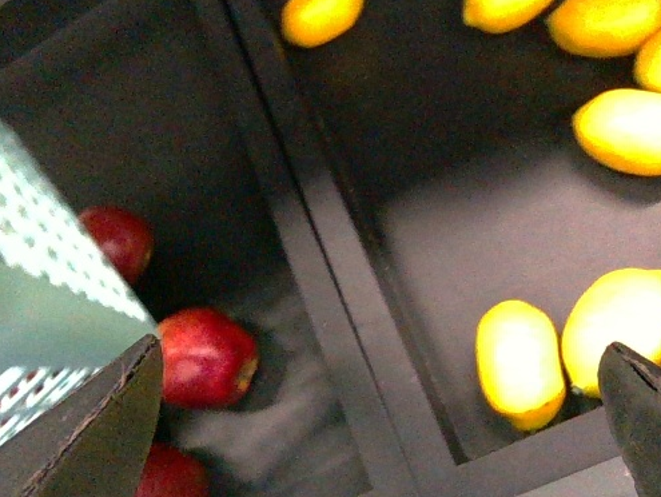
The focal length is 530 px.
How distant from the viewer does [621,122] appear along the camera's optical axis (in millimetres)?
367

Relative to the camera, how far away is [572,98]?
16.91 inches

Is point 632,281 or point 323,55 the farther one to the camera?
point 323,55

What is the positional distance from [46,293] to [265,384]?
24.3 cm

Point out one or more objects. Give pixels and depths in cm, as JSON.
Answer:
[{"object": "tray divider", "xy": [315, 217], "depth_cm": 41.4}, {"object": "lemon", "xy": [625, 329], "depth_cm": 31.7}]

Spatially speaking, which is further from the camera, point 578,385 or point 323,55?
point 323,55

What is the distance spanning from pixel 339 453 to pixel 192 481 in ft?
0.356

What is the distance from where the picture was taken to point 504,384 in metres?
0.333

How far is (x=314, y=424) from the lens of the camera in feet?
1.315

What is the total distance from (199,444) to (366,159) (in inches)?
10.82

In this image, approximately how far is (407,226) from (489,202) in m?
0.067

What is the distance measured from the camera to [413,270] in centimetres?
42.1

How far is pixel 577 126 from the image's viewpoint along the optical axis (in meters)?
0.399

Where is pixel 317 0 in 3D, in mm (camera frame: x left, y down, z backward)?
(13, -237, -504)

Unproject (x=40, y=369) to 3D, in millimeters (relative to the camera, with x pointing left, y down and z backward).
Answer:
(123, 51, -227)

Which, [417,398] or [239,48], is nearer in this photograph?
[417,398]

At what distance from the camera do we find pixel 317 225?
1.349 ft

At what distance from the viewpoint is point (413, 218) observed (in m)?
0.437
